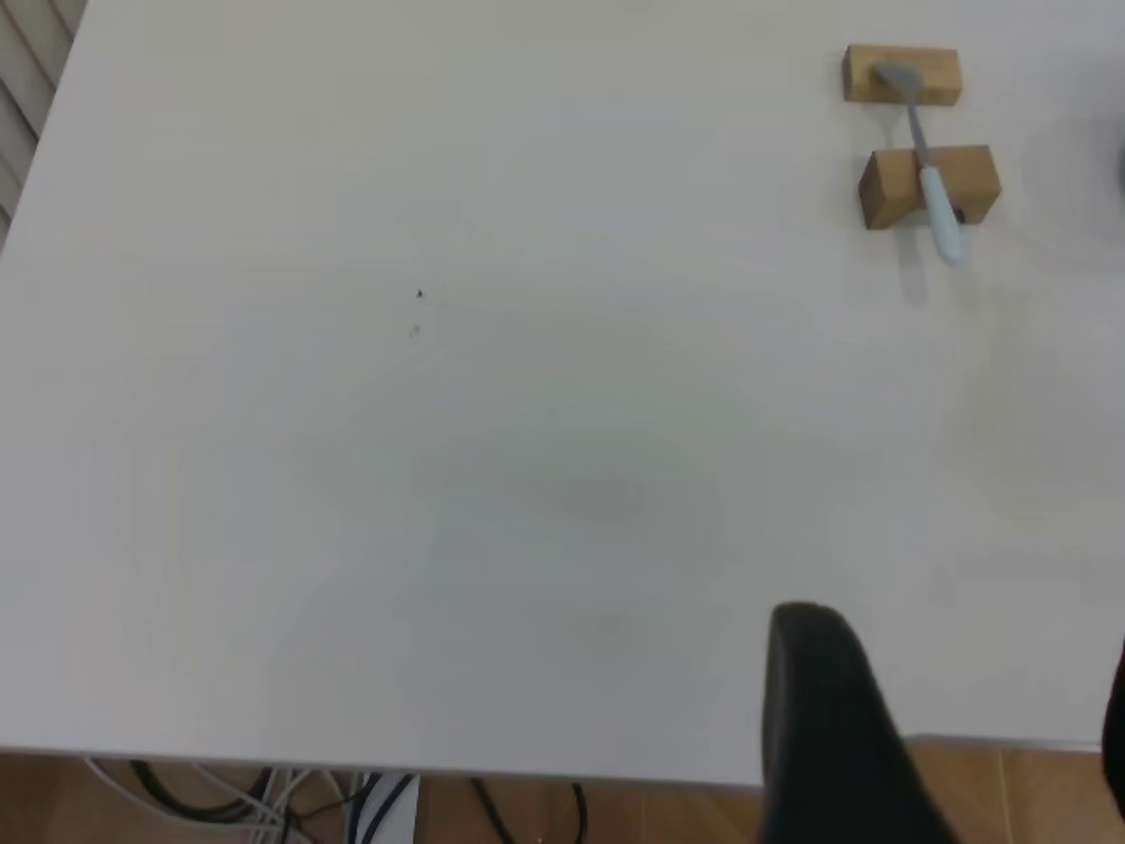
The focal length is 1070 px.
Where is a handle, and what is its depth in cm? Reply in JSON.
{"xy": [943, 220], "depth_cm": 52.4}
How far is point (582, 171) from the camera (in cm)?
59.5
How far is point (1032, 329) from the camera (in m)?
0.55
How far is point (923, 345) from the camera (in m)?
0.55
